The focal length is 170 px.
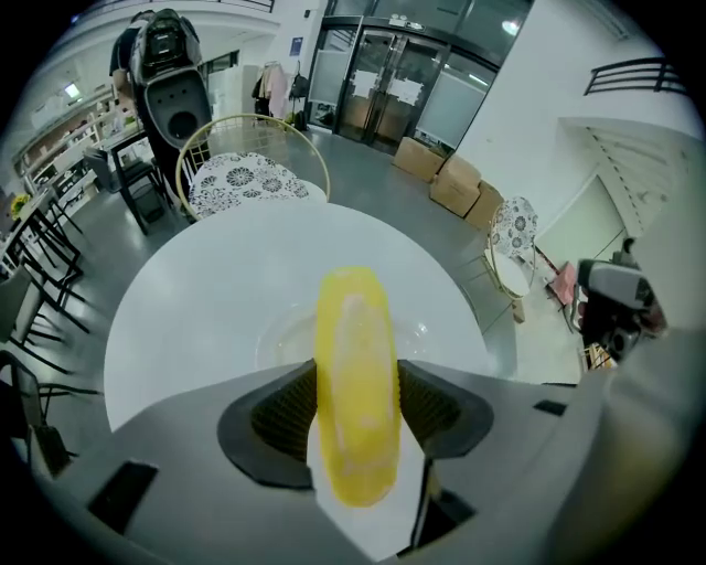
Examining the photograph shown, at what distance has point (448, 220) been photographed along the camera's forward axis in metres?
2.064

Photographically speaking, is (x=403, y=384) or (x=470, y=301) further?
(x=470, y=301)

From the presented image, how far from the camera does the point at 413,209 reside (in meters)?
1.963

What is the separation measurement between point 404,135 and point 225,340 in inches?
161.41

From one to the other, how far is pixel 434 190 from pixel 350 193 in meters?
1.309

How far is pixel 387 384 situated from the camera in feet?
0.281

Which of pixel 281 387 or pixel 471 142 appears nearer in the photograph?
pixel 281 387

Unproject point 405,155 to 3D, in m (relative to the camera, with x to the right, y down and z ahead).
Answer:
(0.882, -2.205, 2.455)

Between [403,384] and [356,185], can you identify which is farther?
[356,185]

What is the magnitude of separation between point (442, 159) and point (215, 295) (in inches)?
131.32

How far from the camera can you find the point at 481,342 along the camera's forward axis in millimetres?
192

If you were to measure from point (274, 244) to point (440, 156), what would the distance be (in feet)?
11.061

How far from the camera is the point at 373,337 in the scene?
0.096 metres

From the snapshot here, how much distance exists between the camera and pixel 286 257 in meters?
0.198

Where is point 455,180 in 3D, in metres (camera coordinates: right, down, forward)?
(1.381, -1.388, 1.900)

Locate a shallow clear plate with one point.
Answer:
(274, 330)

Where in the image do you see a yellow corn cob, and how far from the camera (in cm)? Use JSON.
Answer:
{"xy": [356, 386], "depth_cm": 8.4}

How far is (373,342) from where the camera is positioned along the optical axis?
95 mm

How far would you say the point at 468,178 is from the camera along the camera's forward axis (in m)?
1.962
